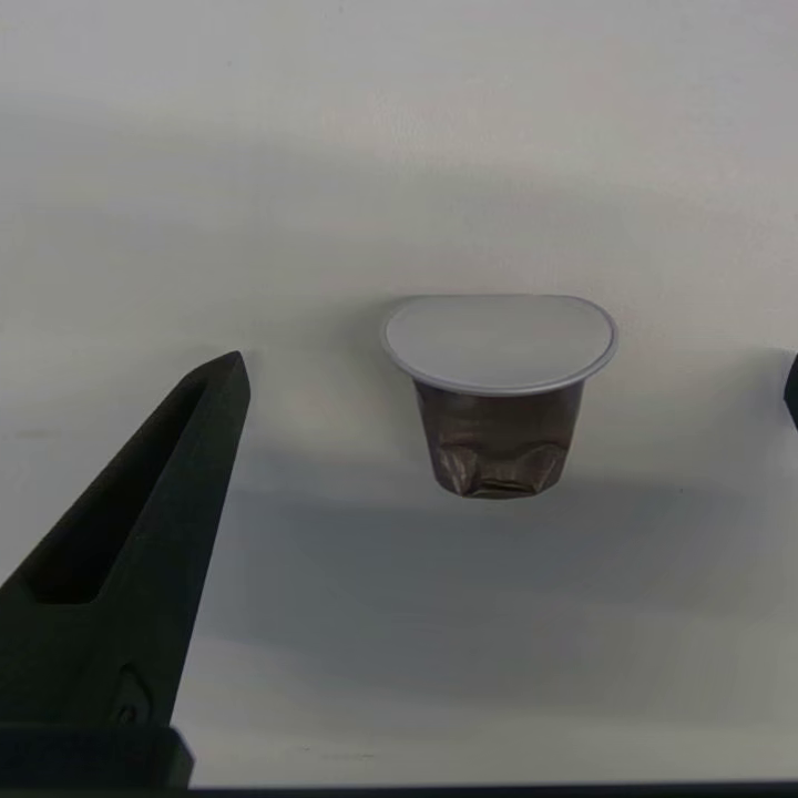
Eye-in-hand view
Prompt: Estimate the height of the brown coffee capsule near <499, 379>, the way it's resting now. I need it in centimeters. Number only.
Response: 3.3

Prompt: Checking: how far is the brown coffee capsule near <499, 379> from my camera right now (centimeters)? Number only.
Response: 10.1

